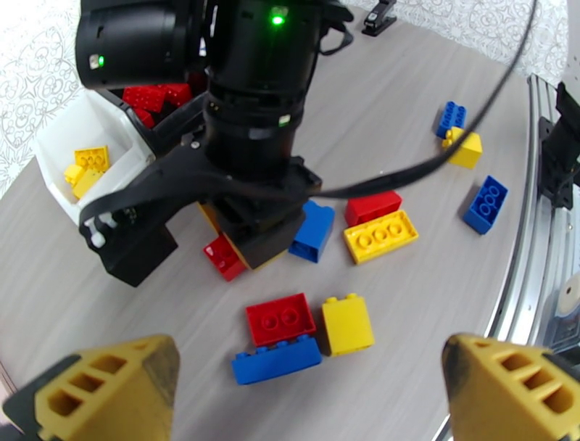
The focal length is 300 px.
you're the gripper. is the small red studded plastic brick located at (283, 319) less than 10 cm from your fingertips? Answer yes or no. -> No
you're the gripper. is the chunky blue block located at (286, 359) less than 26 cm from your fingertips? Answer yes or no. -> Yes
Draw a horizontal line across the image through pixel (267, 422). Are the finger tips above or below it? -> Above
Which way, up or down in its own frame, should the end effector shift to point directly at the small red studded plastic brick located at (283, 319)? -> Down
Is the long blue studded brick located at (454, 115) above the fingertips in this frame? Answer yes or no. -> Yes
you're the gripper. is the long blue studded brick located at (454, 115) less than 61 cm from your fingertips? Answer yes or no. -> Yes
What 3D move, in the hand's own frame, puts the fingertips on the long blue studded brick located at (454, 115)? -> 19.7 cm right, 3.5 cm up, 30.9 cm forward
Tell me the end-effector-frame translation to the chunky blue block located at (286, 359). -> 1.5 cm left, 9.8 cm down, 6.7 cm forward
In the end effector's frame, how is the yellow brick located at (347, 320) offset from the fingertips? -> 2.9 cm right, 8.3 cm down, 9.1 cm forward
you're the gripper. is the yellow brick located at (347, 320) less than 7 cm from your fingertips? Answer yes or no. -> No
